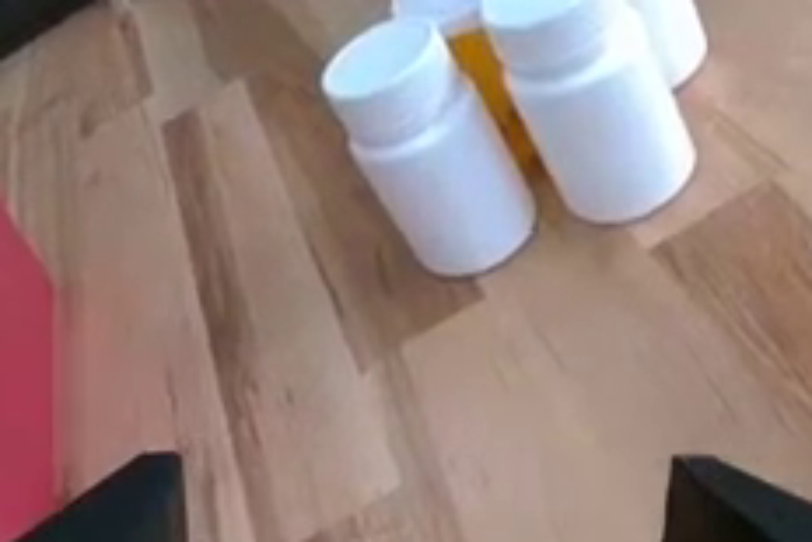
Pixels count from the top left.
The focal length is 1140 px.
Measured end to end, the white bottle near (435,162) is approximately 0.078 meters.
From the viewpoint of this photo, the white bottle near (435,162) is 0.320 meters away.
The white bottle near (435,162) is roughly 0.039 meters across.
